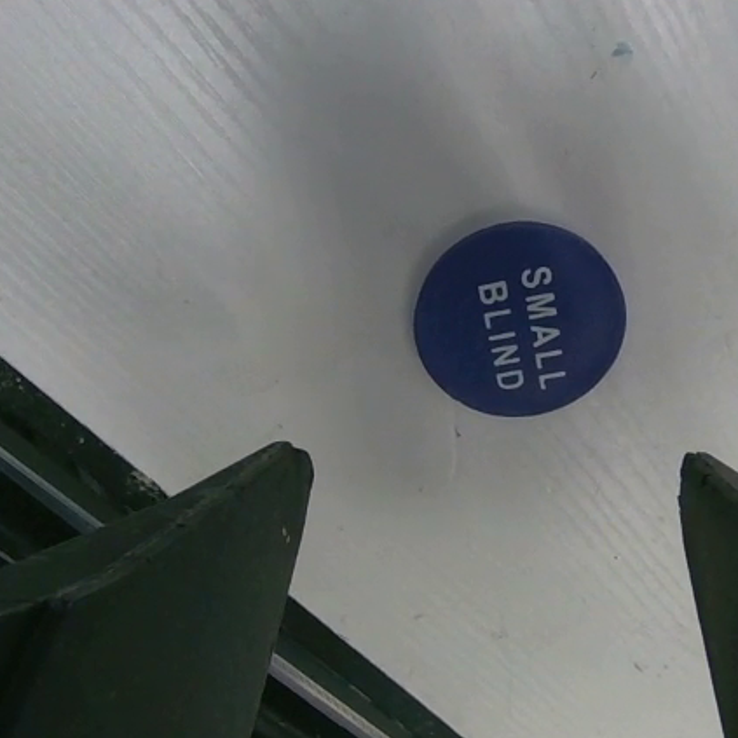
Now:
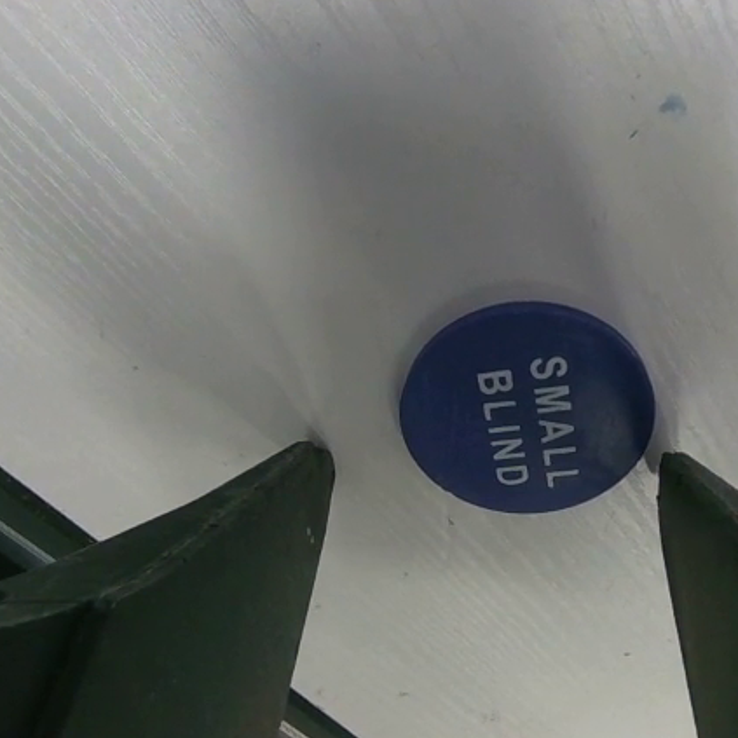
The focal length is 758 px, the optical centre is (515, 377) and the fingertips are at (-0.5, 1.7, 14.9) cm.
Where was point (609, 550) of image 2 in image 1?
[595, 451]
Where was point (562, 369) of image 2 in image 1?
[548, 277]
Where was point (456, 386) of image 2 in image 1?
[461, 299]
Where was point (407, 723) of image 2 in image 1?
[421, 646]
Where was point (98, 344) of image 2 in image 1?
[155, 280]
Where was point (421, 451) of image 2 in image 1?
[433, 363]
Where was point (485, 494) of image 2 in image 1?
[488, 400]
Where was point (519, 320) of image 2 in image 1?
[509, 236]
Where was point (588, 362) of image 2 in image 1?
[569, 271]
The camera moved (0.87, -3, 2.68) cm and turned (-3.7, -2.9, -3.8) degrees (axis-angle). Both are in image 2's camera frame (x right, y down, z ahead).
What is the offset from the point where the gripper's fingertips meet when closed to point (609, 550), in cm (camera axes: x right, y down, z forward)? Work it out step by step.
Same point in image 1: (595, 451)
Lens distortion: small
Corrected for the turn = (595, 451) rotated by (3.7, 2.9, 3.8) degrees = (630, 409)
Disparity in y = 409 - 550 = -141 px
Pixels from centre = 409 - 377 = 32 px
Depth = (focal length · move down - pixels from centre · move ahead) / disparity = (758 · (-3) - 32 · 2.68) / (-141) = (-2274 - 85.76) / (-141) = -2359.76 / (-141) = 16.7 cm
Right of the camera = (x - centre x) · depth / focal length = (609 - 515) · 16.7 / 758 = 2.1 cm
Down from the camera = (y - centre y) · depth / focal length = (550 - 377) · 16.7 / 758 = 3.8 cm
From the fingertips = (right, down, depth) - fingertips = (2.1, 3.8, 16.7) - (-0.5, 1.7, 14.9) = (2.6, 2.1, 1.8) cm
Between the fingers? no
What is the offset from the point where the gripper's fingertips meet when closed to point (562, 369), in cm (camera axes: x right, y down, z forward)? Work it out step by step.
Same point in image 1: (548, 277)
Lens distortion: small
Corrected for the turn = (548, 277) rotated by (3.7, 2.9, 3.8) degrees = (595, 230)
Disparity in y = 230 - 369 = -139 px
Pixels from centre = 230 - 377 = -147 px
Depth = (focal length · move down - pixels from centre · move ahead) / disparity = (758 · (-3) - (-147) · 2.68) / (-139) = (-2274 - (-393.96)) / (-139) = -1880.04 / (-139) = 13.5 cm
Right of the camera = (x - centre x) · depth / focal length = (562 - 515) · 13.5 / 758 = 0.8 cm
Down from the camera = (y - centre y) · depth / focal length = (369 - 377) · 13.5 / 758 = -0.1 cm
From the fingertips = (right, down, depth) - fingertips = (0.8, -0.1, 13.5) - (-0.5, 1.7, 14.9) = (1.3, -1.8, -1.4) cm
Between the fingers? no
